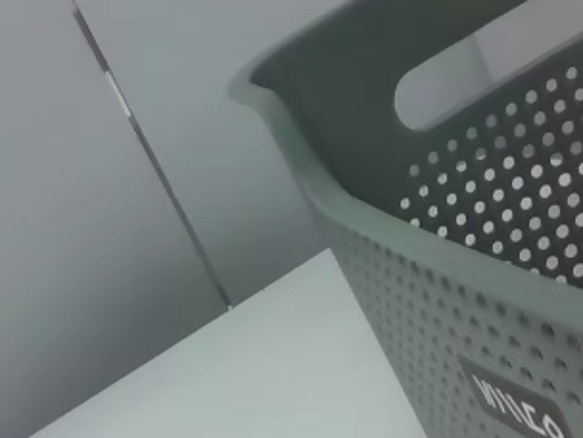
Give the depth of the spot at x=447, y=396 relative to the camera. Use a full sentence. The spot at x=447, y=396 lies at roughly 39.6 centimetres from the camera.
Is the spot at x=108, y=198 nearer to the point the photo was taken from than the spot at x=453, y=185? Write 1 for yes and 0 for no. 0
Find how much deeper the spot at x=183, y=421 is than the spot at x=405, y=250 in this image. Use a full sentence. Subtracting the depth of the spot at x=405, y=250 from that of the spot at x=183, y=421 gives 30.3 centimetres.
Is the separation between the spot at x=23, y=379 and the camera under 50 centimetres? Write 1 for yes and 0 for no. 0
